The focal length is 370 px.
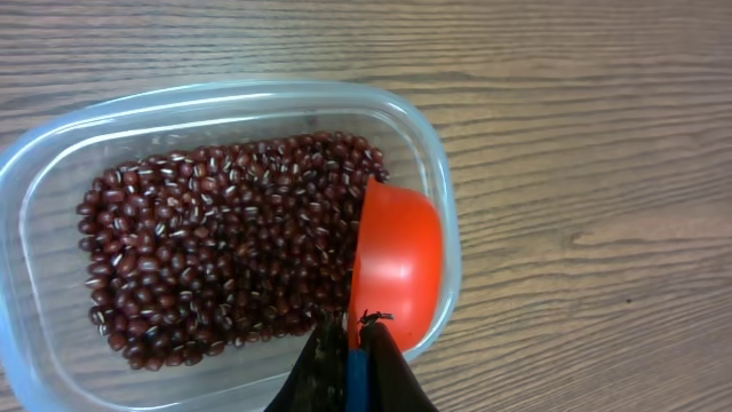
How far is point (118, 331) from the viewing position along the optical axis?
0.488 feet

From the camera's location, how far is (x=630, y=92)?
281 millimetres

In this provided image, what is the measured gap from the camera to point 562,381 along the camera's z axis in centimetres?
27.3

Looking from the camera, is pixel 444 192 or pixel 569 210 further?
pixel 569 210

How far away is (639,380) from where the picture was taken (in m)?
0.298

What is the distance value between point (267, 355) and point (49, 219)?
125 mm

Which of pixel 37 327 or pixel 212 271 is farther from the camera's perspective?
pixel 212 271

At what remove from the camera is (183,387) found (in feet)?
0.630

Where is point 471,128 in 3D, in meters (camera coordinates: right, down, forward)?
(0.070, -0.049, 0.239)

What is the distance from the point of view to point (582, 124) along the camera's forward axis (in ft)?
0.879

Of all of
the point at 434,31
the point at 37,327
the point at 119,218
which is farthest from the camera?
the point at 434,31

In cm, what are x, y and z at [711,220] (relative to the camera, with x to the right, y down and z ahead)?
(30.1, 1.4, 31.8)

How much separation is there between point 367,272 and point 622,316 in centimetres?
27.8

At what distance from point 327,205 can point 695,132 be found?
0.326m

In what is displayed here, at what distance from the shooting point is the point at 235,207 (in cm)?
17.3

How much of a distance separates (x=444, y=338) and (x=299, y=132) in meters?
0.160

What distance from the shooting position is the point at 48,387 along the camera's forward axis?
114 millimetres
